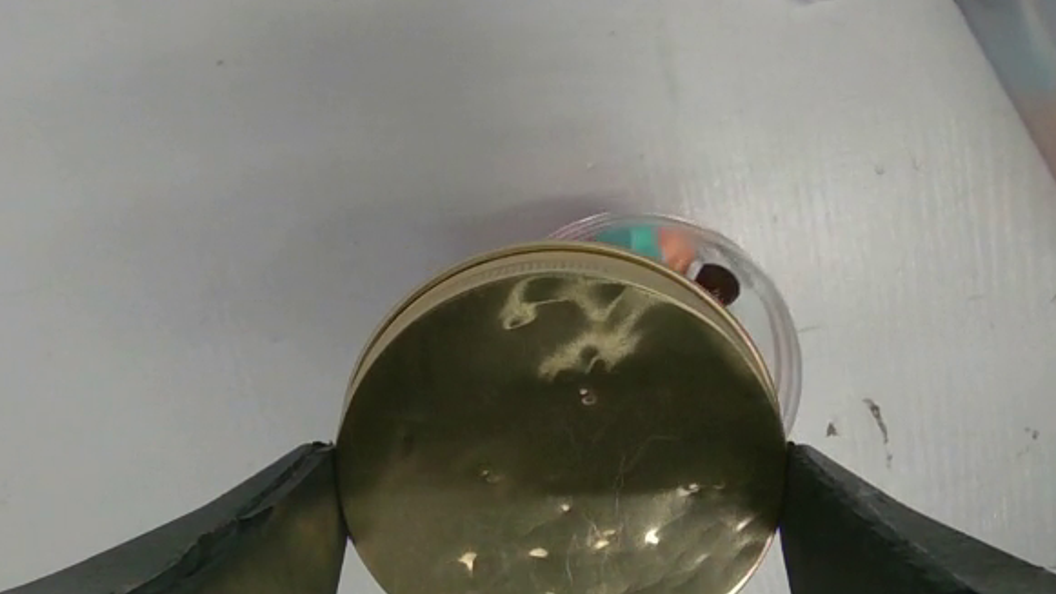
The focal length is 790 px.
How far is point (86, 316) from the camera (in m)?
0.243
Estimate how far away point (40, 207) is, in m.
0.235
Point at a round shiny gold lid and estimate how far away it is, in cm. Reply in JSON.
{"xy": [566, 449], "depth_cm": 13.3}
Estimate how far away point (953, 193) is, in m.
0.250
